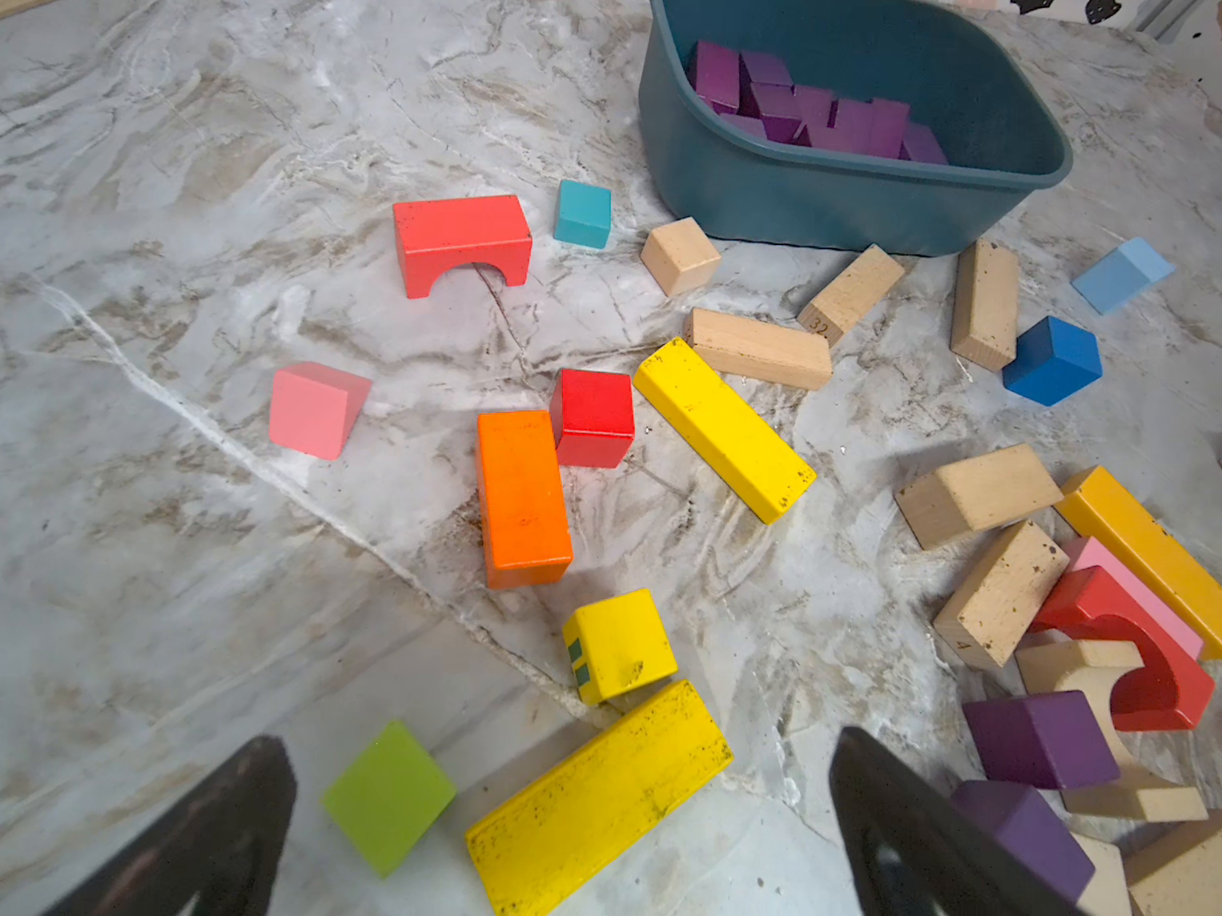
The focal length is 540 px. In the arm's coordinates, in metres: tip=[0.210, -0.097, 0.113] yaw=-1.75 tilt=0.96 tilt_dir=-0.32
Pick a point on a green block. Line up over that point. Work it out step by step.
Green block: pixel (391, 793)
Spot straight below the gripper: (502, 754)
Offset right in the picture: about -0.034 m
Offset up in the picture: about -0.010 m
Picture right, in the arm's axes = (cos(yaw), sin(yaw)) = (cos(-1.75), sin(-1.75)) = (-0.178, -0.984)
Picture up, in the arm's axes = (-sin(yaw), cos(yaw)) = (0.984, -0.178)
Move = offset right * picture right + offset up * picture up = -0.034 * (-0.178, -0.984) + (-0.010) * (0.984, -0.178) = (-0.004, 0.035) m
Target = tip + move = (0.210, -0.097) + (-0.004, 0.035) = (0.206, -0.062) m
Distance to move = sqrt((-0.004)^2 + 0.035^2) = 0.035 m
Lined up before the move (within 0.02 m)? 0.035 >= 0.02, so no
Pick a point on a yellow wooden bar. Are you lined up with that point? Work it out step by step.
Yellow wooden bar: pixel (1096, 507)
Spot straight below the gripper: (502, 754)
Offset right in the picture: about 0.286 m
Offset up in the picture: about 0.101 m
Picture right, in the arm's axes = (cos(yaw), sin(yaw)) = (cos(-1.75), sin(-1.75)) = (-0.178, -0.984)
Picture up, in the arm's axes = (-sin(yaw), cos(yaw)) = (0.984, -0.178)
Move = offset right * picture right + offset up * picture up = 0.286 * (-0.178, -0.984) + 0.101 * (0.984, -0.178) = (0.048, -0.299) m
Target = tip + move = (0.210, -0.097) + (0.048, -0.299) = (0.258, -0.396) m
Distance to move = sqrt(0.048^2 + (-0.299)^2) = 0.303 m
Lined up (within 0.02 m)? 0.303 >= 0.02, so no
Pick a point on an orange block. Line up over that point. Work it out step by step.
Orange block: pixel (525, 524)
Spot straight below the gripper: (502, 754)
Offset right in the picture: about 0.001 m
Offset up in the picture: about 0.066 m
Picture right, in the arm's axes = (cos(yaw), sin(yaw)) = (cos(-1.75), sin(-1.75)) = (-0.178, -0.984)
Picture up, in the arm's axes = (-sin(yaw), cos(yaw)) = (0.984, -0.178)
Move = offset right * picture right + offset up * picture up = 0.001 * (-0.178, -0.984) + 0.066 * (0.984, -0.178) = (0.065, -0.013) m
Target = tip + move = (0.210, -0.097) + (0.065, -0.013) = (0.275, -0.110) m
Distance to move = sqrt(0.065^2 + (-0.013)^2) = 0.066 m
Lined up before the move (within 0.02 m)? 0.066 >= 0.02, so no
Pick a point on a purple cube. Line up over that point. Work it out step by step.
Purple cube: pixel (1038, 737)
Spot straight below the gripper: (502, 754)
Offset right in the picture: about 0.193 m
Offset up in the picture: about 0.006 m
Picture right, in the arm's axes = (cos(yaw), sin(yaw)) = (cos(-1.75), sin(-1.75)) = (-0.178, -0.984)
Picture up, in the arm's axes = (-sin(yaw), cos(yaw)) = (0.984, -0.178)
Move = offset right * picture right + offset up * picture up = 0.193 * (-0.178, -0.984) + 0.006 * (0.984, -0.178) = (-0.028, -0.191) m
Target = tip + move = (0.210, -0.097) + (-0.028, -0.191) = (0.182, -0.288) m
Distance to move = sqrt((-0.028)^2 + (-0.191)^2) = 0.193 m
Lined up before the move (within 0.02 m)? 0.193 >= 0.02, so no
